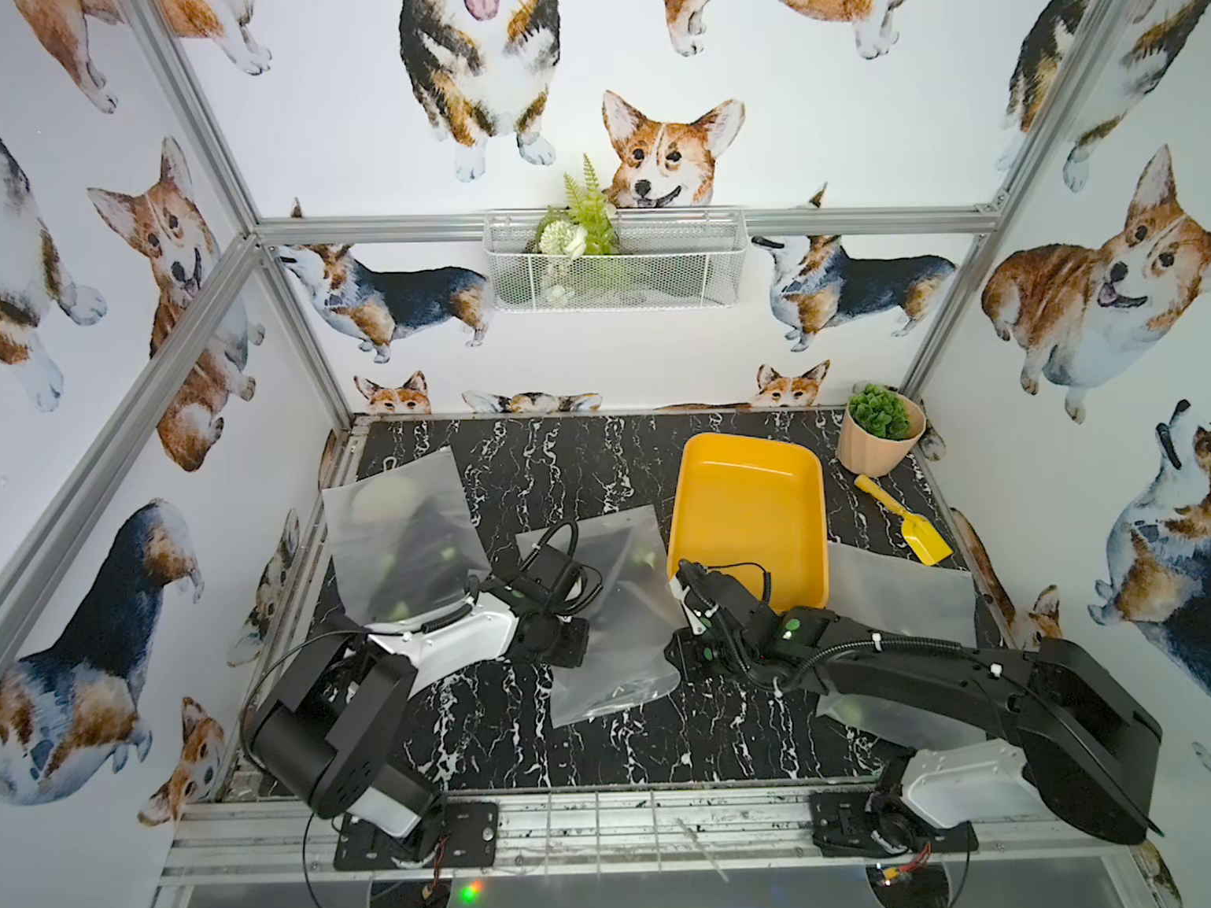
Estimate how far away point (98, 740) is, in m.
0.641
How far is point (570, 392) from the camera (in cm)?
124.7
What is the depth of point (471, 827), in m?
0.756
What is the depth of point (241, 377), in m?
0.914
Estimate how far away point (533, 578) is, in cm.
73.7
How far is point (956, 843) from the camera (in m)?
0.740
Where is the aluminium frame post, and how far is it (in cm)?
(245, 260), 92.0 cm
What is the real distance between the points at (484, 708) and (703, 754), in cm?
31.9
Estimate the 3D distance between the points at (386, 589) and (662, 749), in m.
0.495
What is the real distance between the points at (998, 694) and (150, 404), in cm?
90.4
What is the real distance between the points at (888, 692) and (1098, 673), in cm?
15.6
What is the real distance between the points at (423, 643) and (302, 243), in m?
0.771
